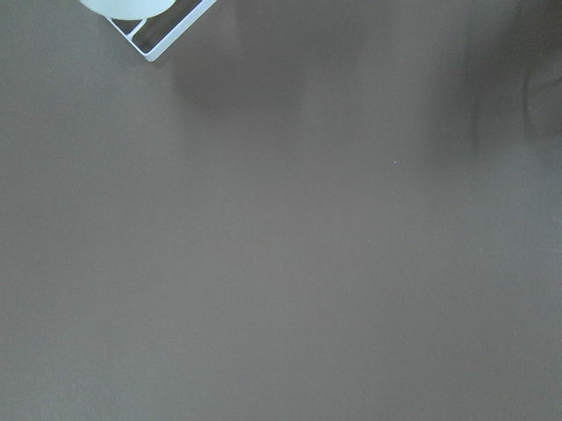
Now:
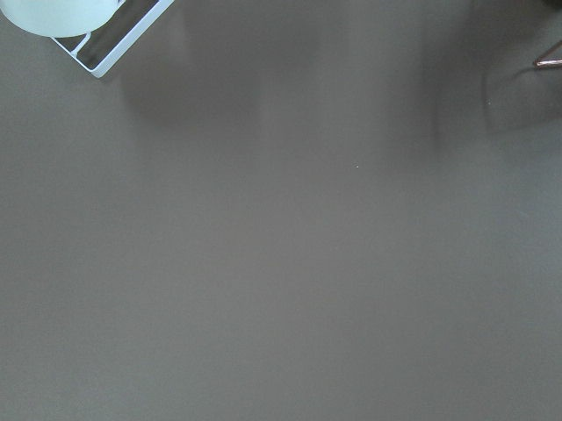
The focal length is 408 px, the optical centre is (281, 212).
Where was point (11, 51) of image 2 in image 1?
[70, 31]
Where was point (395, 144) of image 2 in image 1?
[433, 142]
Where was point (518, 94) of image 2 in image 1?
[559, 100]
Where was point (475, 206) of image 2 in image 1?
[508, 207]
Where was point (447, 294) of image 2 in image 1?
[474, 291]
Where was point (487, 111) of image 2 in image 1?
[527, 115]
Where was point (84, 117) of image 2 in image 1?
[135, 98]
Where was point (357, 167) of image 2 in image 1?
[395, 162]
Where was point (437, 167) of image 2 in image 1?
[473, 166]
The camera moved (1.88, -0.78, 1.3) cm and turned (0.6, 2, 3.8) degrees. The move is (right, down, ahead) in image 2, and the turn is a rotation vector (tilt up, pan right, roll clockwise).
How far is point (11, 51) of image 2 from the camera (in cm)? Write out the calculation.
In image 1: (70, 31)
Lens distortion: small
With the camera's turn undone = (70, 31) rotated by (-0.6, -2, -3.8) degrees = (41, 48)
Disparity in x = 41 − 11 = 30 px
Pixels from centre = 41 − 281 = -240 px
Depth = (focal length × move right − pixels from centre × move ahead) / disparity = (408 × 1.88 − (-240) × 1.3) / 30 = (767.04 − (-312)) / 30 = 1079.04 / 30 = 36.0 cm
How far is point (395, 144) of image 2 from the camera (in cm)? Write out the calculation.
In image 1: (433, 142)
Lens distortion: small
With the camera's turn undone = (433, 142) rotated by (-0.6, -2, -3.8) degrees = (412, 138)
Disparity in x = 412 − 395 = 17 px
Pixels from centre = 412 − 281 = 131 px
Depth = (focal length × move right − pixels from centre × move ahead) / disparity = (408 × 1.88 − 131 × 1.3) / 17 = (767.04 − 170.3) / 17 = 596.74 / 17 = 35.1 cm
